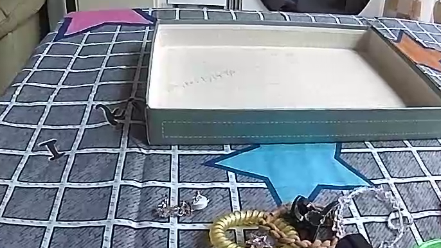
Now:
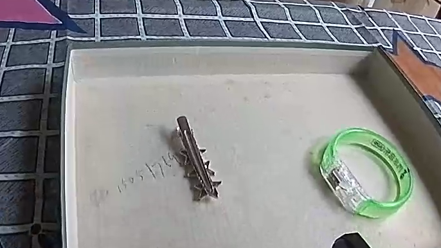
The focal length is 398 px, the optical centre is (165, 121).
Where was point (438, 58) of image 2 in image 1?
[438, 46]
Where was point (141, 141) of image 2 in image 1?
[200, 69]
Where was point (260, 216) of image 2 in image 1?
[271, 101]
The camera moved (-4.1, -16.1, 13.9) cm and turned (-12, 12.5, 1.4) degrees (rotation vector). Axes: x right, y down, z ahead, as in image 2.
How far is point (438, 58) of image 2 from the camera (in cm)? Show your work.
Same point in image 1: (438, 46)
Lens distortion: too large to triangulate
Estimated depth ≈ 42.4 cm
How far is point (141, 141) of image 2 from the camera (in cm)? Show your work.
Same point in image 1: (200, 69)
Lens distortion: small
With the camera's turn undone = (200, 69) rotated by (12, -12.5, -1.4) degrees = (110, -20)
Parallax in y = -20 − 141 = -161 px
Pixels from centre = -20 − 121 = -141 px
Depth = (focal length × move down − pixels from centre × move ahead) ÷ parallax = (398 × (-16.1) − (-141) × 13.9) ÷ (-161) = (-6407.8 − (-1959.9)) ÷ (-161) = -4447.9 ÷ (-161) = 27.6 cm
